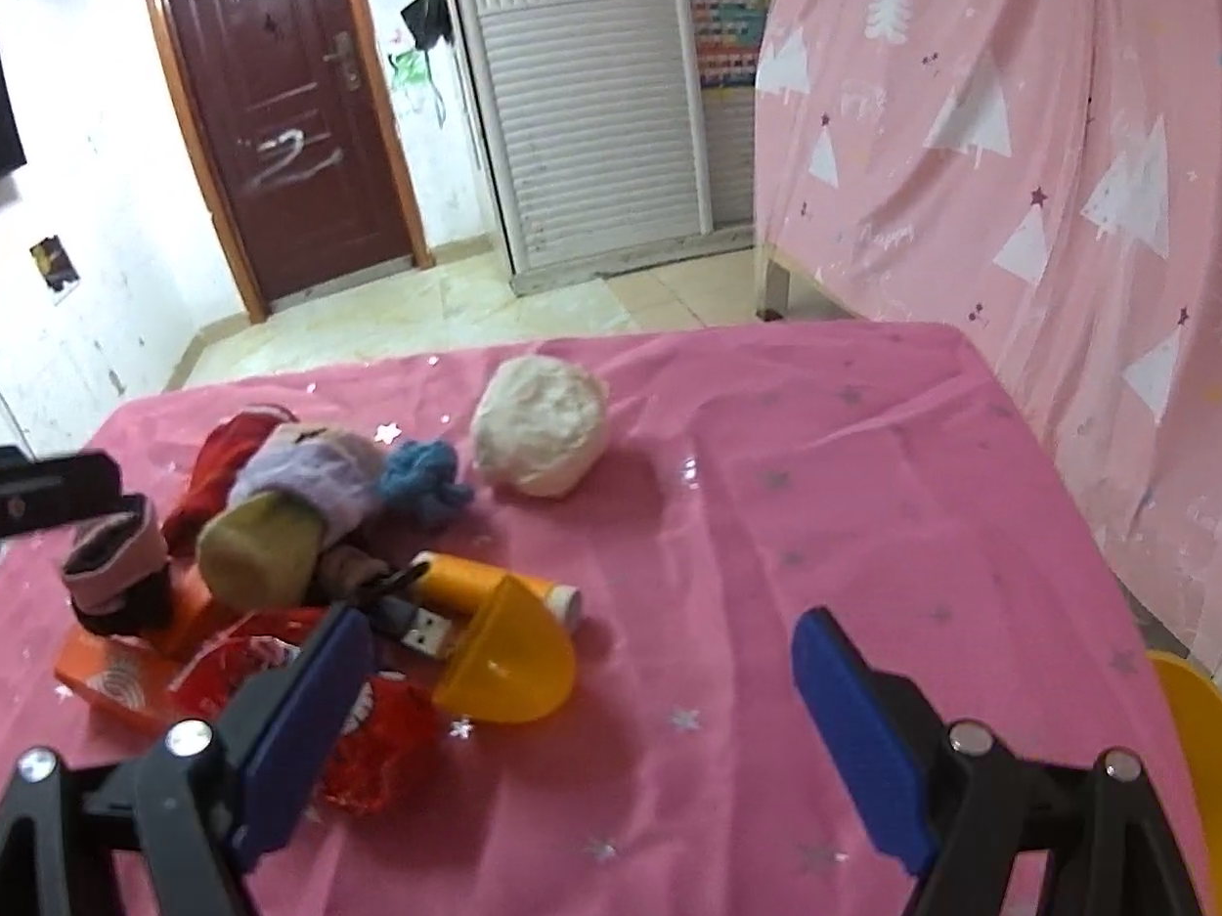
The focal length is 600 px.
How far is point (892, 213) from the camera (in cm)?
109.1
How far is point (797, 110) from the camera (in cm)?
125.7
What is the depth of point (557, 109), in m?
1.75
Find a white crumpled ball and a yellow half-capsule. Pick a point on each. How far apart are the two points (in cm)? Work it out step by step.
White crumpled ball: at (540, 426), depth ~ 21.7 cm
Yellow half-capsule: at (506, 663), depth ~ 15.0 cm
Difference in the image plane ~ 6.5 cm
Depth difference = 21.7 - 15.0 = 6.7 cm
Distance = sqrt(difference in the image plane**2 + depth difference**2) = sqrt(6.5**2 + 6.7**2) = 9.3 cm
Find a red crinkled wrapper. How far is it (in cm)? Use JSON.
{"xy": [374, 751], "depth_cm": 13.2}
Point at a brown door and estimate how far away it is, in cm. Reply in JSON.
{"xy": [276, 60], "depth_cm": 184.7}
